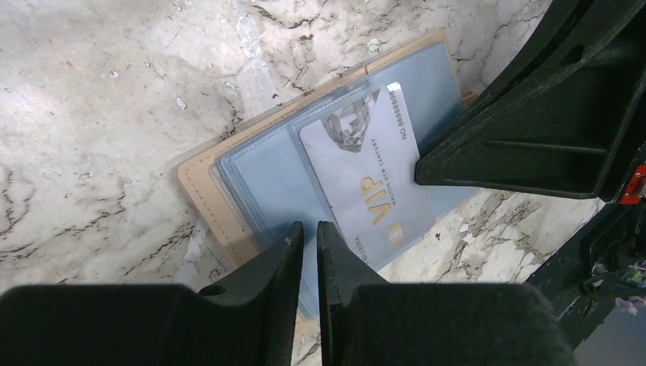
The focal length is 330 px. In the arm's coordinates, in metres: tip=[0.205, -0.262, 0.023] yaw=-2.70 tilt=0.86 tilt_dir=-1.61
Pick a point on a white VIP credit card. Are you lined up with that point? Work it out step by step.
White VIP credit card: pixel (359, 144)
Spot straight below the gripper: (296, 221)
Offset right in the image ≈ 0.026 m
Offset up in the image ≈ 0.037 m
Image right, in the arm's axes = (cos(yaw), sin(yaw)) = (cos(-2.70), sin(-2.70)) = (-0.904, -0.427)
Image up, in the arm's axes = (-sin(yaw), cos(yaw)) = (0.427, -0.904)
Move = offset right · image right + offset up · image up = 0.026 · (-0.904, -0.427) + 0.037 · (0.427, -0.904) = (-0.008, -0.045) m
Goal = tip + move = (0.205, -0.262) + (-0.008, -0.045) = (0.197, -0.307) m
Distance to move = √((-0.008)² + (-0.045)²) = 0.046 m
Lined up (within 0.02 m)? 0.046 ≥ 0.02, so no
